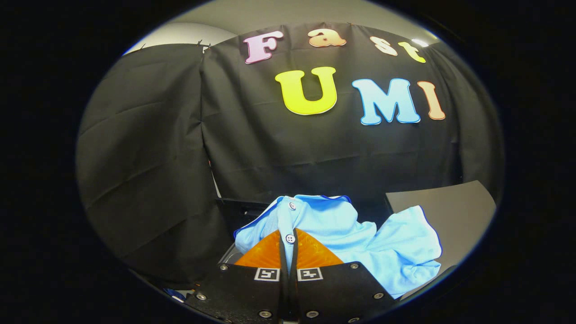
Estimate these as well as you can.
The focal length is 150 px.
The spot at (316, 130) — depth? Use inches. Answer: about 28.3 in
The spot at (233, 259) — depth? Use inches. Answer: about 13.0 in
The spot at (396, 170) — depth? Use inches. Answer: about 26.1 in
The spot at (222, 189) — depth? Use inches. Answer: about 31.0 in
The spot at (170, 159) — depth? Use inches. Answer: about 20.2 in
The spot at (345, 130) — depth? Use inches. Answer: about 27.4 in
